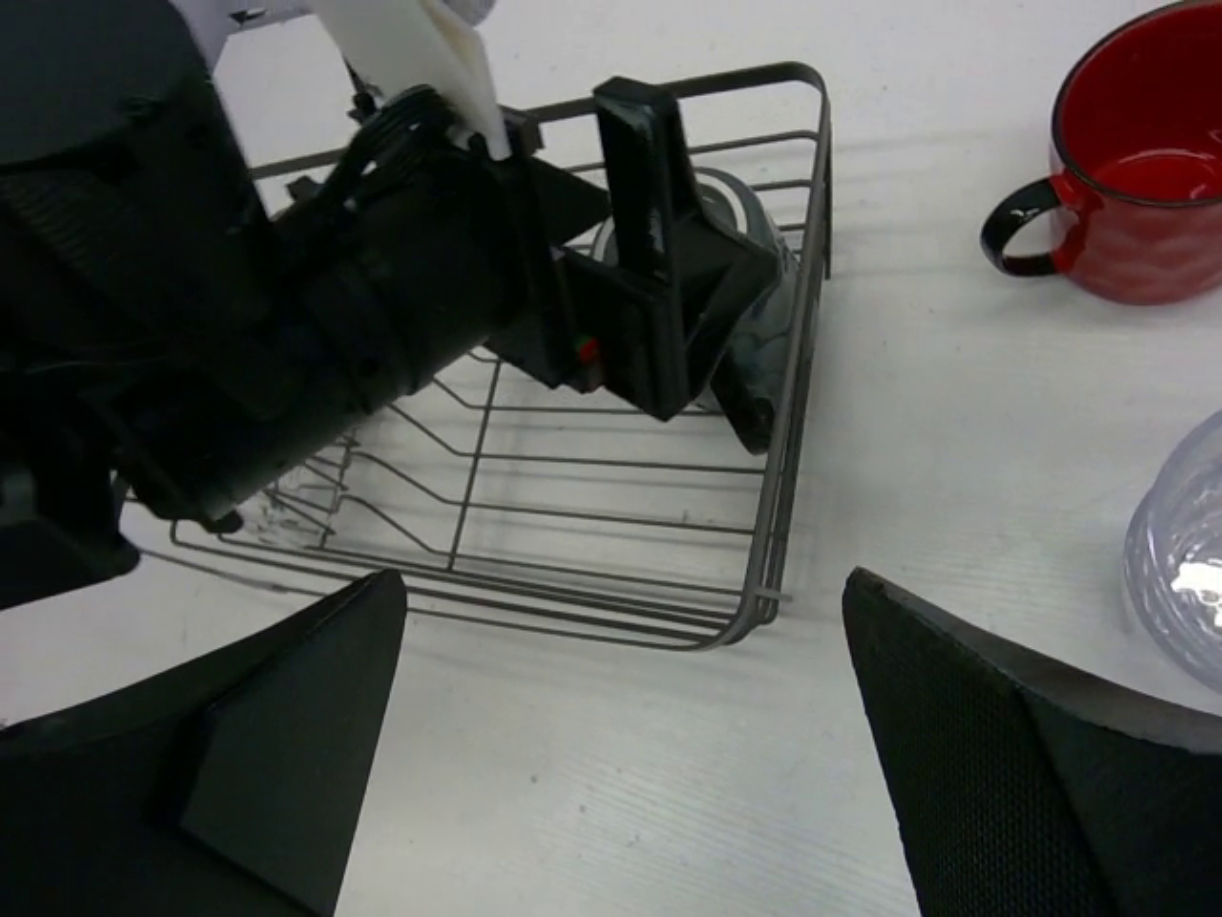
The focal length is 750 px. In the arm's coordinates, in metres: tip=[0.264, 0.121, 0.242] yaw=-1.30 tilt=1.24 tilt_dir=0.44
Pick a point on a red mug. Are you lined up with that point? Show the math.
Red mug: pixel (1165, 77)
Going straight down, the gripper lands at: (848, 651)
Offset right in the picture ≈ 0.158 m
Offset up in the picture ≈ 0.217 m
Picture right, in the arm's axes = (cos(yaw), sin(yaw)) = (cos(-1.30), sin(-1.30)) = (0.267, -0.964)
Picture up, in the arm's axes = (-sin(yaw), cos(yaw)) = (0.964, 0.267)
Move = offset right × picture right + offset up × picture up = 0.158 × (0.267, -0.964) + 0.217 × (0.964, 0.267) = (0.251, -0.094) m
New position = tip + move = (0.264, 0.121) + (0.251, -0.094) = (0.515, 0.027) m
Length of the move = √(0.251² + (-0.094)²) = 0.268 m
Lined up (within 0.02 m)? 0.268 ≥ 0.02, so no
